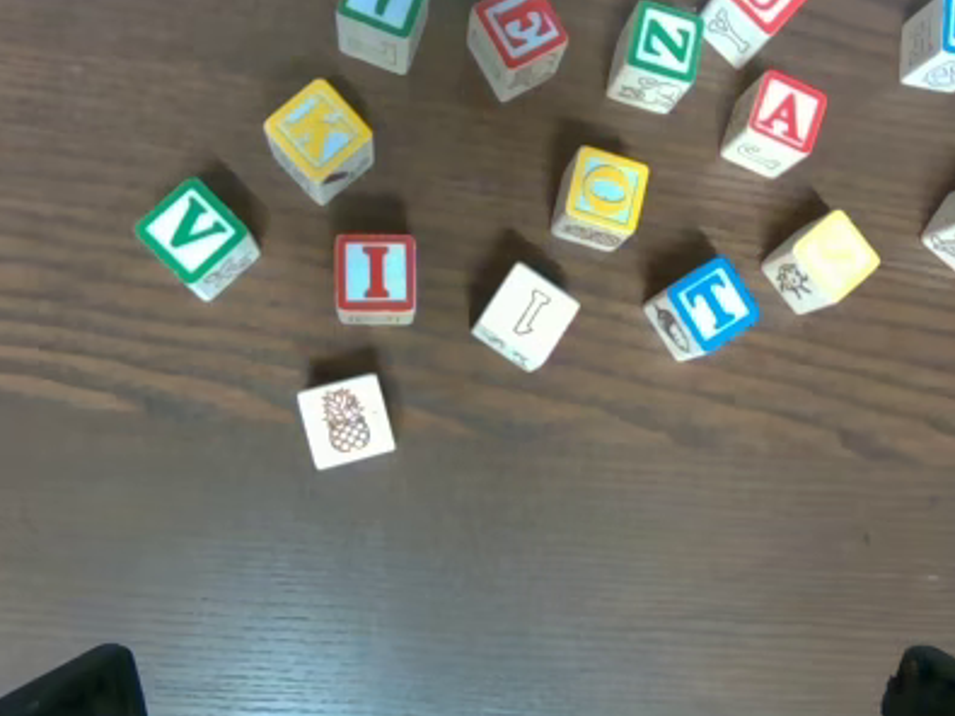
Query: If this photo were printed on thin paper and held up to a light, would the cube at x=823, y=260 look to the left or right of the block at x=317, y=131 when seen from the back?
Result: Left.
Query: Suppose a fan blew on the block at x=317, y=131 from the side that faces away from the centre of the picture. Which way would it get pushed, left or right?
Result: Right.
